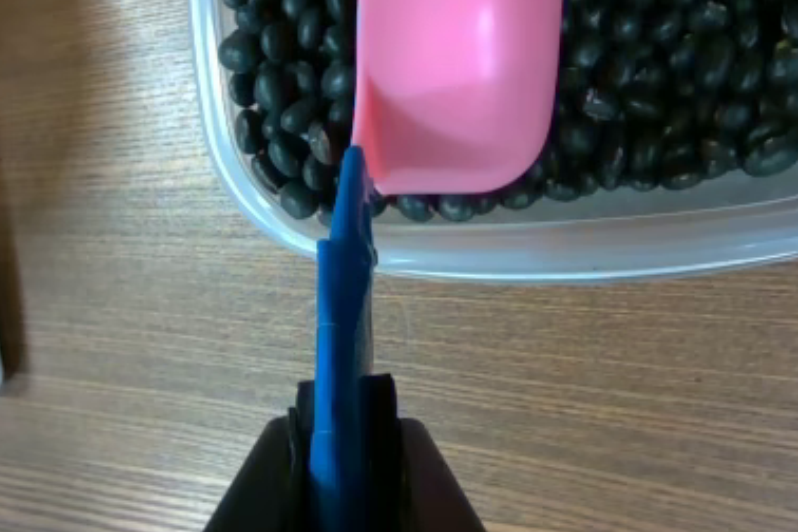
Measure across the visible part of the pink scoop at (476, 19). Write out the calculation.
Physical size ≈ 3.7 cm
Endpoints: (357, 14), (558, 24)
Size in pixels = √((558 − 357)² + (24 − 14)²) = 201 px
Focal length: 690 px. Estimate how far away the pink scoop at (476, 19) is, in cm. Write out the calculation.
Depth = focal length × physical size / size in pixels = 690 × 3.7 / 201 = 12.7 cm
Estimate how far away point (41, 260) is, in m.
0.30
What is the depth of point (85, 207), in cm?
28.6
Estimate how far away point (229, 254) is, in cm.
25.9
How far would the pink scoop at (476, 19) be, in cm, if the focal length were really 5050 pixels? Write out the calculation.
Depth = focal length × physical size / size in pixels = 5050 × 3.7 / 201 = 93.0 cm
